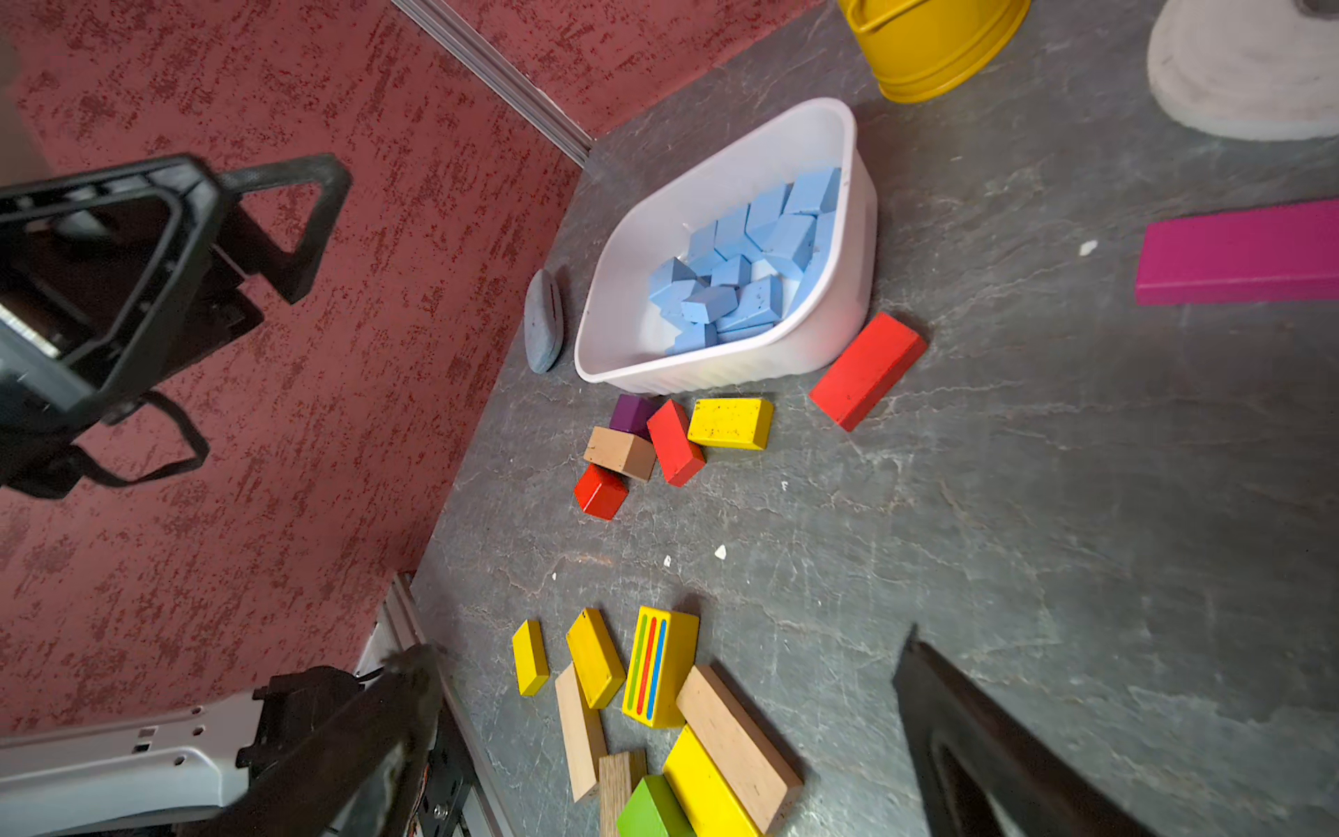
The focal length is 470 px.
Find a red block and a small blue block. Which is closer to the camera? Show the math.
Red block: at (886, 347), depth ≈ 25.6 cm
Small blue block: at (708, 303), depth ≈ 34.7 cm
Comparison: 25.6 < 34.7
Closer: red block
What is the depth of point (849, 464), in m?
0.263
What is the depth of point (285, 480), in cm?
63.0
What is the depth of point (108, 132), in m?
0.502
